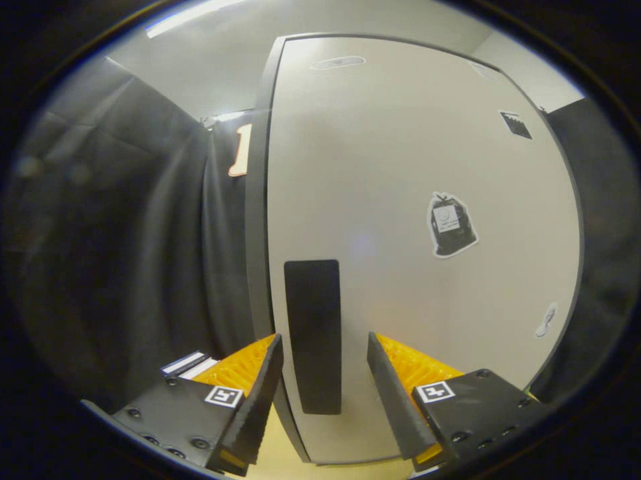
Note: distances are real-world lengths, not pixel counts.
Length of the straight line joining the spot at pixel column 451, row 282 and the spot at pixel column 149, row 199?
Best guess: 31.5 inches.
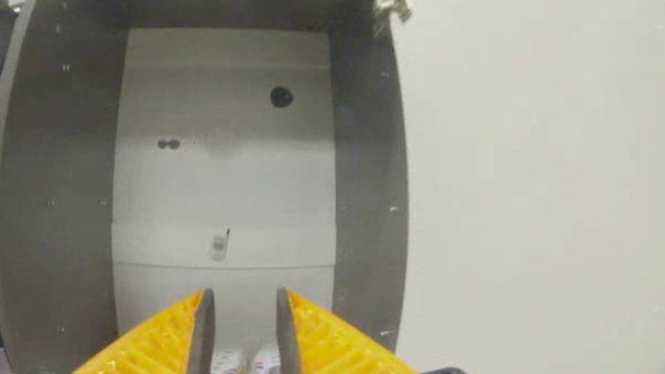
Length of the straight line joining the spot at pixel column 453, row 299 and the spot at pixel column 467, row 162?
Best guess: 4.6 inches.
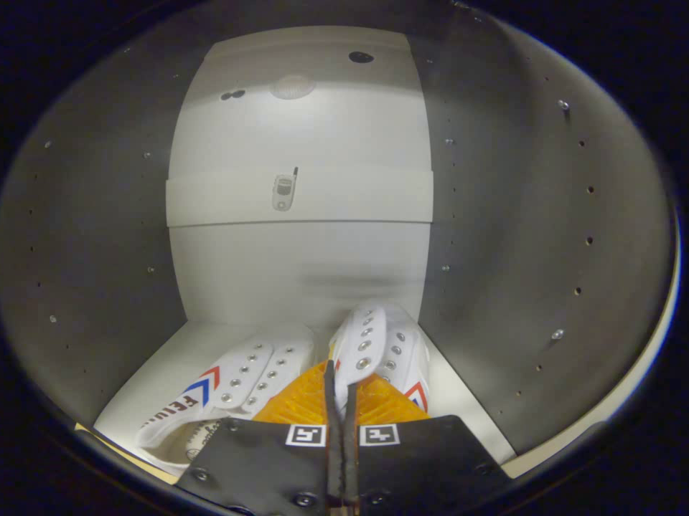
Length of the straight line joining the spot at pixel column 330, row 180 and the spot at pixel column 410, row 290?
Best guess: 7.1 inches.
